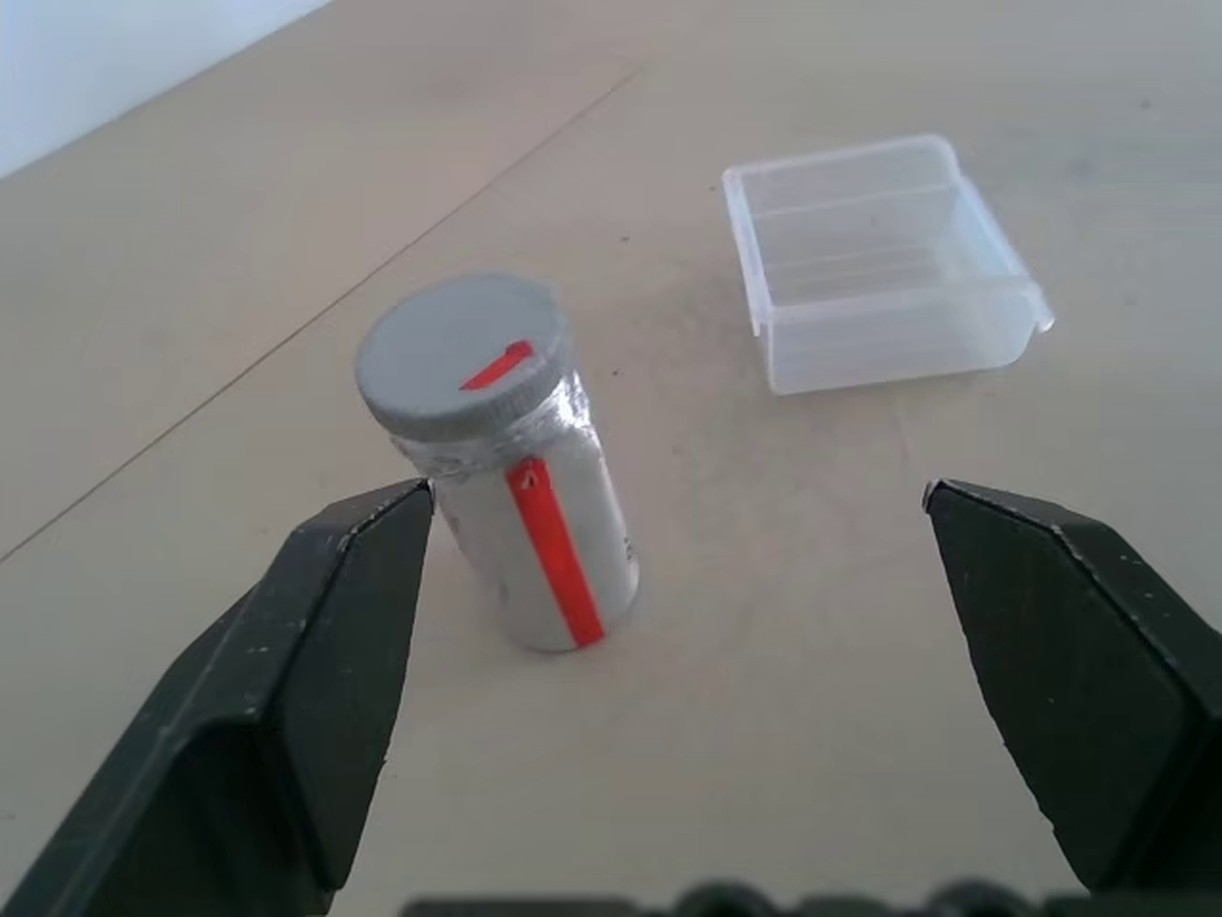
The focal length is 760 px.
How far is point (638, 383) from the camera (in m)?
0.292
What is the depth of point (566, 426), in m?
0.180
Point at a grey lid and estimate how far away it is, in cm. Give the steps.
Position in the image: (464, 358)
Edge pixels: (362, 396), (566, 320)
Size in the image = √((566 − 362)² + (396 − 320)²) = 218 px
Physical size ≈ 4.8 cm
Depth = focal length × physical size / size in the image = 760 × 4.8 / 218 = 16.7 cm
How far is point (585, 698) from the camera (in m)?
0.217
